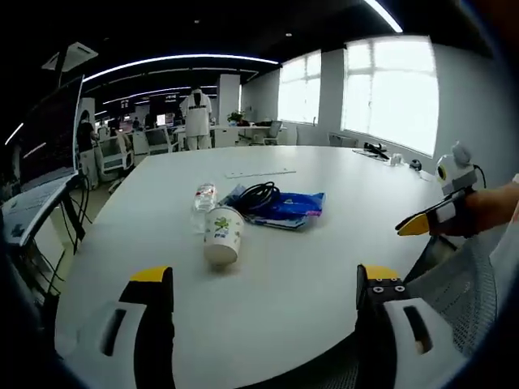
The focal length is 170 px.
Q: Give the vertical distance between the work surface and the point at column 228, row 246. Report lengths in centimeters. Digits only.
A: 5
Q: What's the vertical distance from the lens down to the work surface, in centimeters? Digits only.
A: 22
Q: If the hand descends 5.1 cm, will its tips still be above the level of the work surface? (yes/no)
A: Yes.
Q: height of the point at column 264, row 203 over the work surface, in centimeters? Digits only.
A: 3
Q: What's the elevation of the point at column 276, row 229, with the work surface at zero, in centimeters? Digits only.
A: 0
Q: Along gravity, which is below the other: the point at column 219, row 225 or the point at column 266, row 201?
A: point at column 266, row 201
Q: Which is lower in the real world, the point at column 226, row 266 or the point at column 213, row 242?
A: point at column 226, row 266
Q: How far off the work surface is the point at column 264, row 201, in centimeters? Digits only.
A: 4
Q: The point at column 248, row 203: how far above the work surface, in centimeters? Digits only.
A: 3
